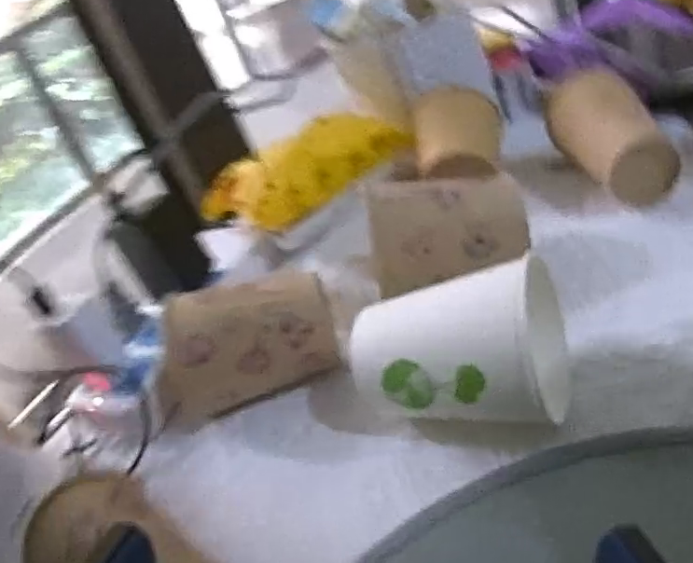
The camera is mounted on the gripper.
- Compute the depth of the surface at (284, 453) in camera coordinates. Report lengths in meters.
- Somewhere near 0.298 m.
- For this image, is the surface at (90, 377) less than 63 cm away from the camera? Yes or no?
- Yes
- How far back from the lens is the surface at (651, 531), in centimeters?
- Looks like 19.4 cm.
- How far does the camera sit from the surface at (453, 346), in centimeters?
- Approximately 23.6 cm.
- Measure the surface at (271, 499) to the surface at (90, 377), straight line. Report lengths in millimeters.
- About 145 mm.
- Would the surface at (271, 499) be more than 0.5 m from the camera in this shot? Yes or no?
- No
